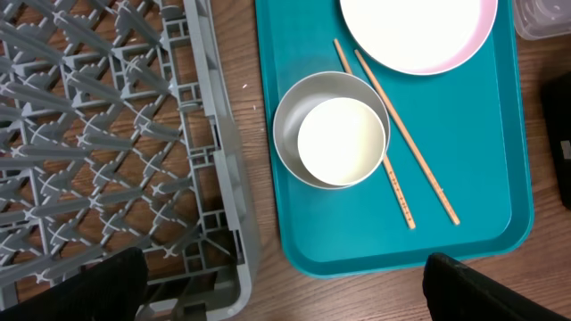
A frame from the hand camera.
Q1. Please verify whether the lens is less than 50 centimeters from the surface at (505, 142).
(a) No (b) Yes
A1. (b) Yes

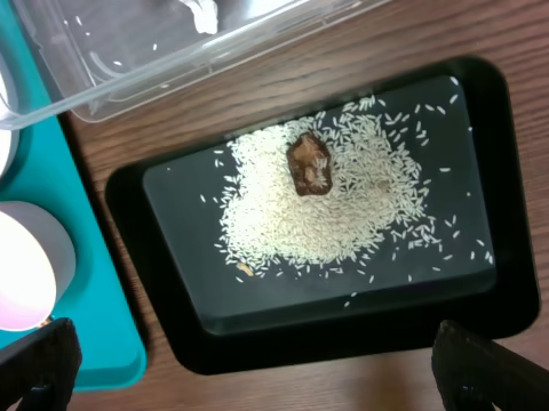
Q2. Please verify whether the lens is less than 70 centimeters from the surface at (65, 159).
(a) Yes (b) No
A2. (a) Yes

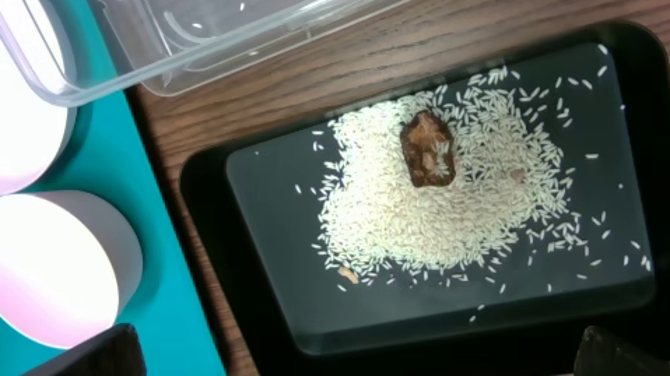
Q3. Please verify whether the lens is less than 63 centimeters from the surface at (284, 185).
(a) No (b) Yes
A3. (b) Yes

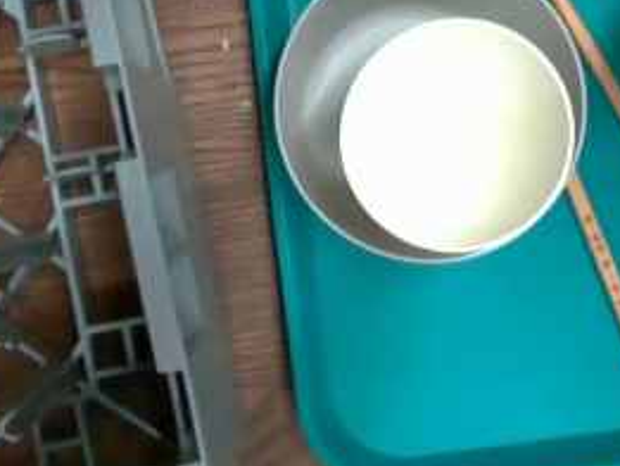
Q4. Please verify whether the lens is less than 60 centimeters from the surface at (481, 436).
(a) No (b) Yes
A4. (b) Yes

